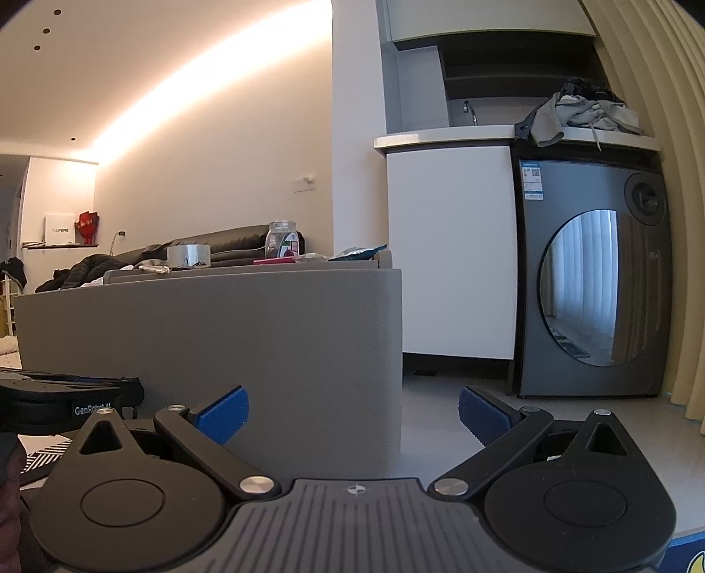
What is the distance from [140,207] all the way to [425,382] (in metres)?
3.08

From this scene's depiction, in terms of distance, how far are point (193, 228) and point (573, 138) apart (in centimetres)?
252.6

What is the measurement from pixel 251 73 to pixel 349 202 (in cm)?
172.7

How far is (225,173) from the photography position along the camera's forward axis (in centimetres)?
214.5

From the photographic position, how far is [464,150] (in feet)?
3.23

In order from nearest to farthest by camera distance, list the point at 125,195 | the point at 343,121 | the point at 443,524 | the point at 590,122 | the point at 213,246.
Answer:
1. the point at 443,524
2. the point at 590,122
3. the point at 343,121
4. the point at 213,246
5. the point at 125,195

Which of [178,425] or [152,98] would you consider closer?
[178,425]

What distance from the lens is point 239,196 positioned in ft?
6.95

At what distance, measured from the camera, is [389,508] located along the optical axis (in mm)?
53

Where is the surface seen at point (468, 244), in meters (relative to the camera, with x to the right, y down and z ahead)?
(0.379, -0.229, 1.033)

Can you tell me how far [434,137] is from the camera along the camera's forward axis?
3.316ft

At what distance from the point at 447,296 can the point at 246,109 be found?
2064 millimetres

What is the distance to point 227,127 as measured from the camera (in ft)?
6.89

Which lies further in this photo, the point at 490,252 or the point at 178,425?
the point at 490,252

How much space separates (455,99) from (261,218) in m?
1.42

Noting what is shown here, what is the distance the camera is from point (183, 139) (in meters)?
2.31

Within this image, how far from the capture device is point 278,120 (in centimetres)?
191.8

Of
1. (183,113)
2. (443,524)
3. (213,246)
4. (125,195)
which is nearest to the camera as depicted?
(443,524)

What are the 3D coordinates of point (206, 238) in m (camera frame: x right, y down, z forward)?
(-0.975, -0.496, 1.979)

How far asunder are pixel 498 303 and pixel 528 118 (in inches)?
26.07

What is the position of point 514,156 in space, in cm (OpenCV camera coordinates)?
(52.9, -51.6, 90.1)

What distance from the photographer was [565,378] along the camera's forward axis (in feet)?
2.95

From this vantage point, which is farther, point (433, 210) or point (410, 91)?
point (410, 91)
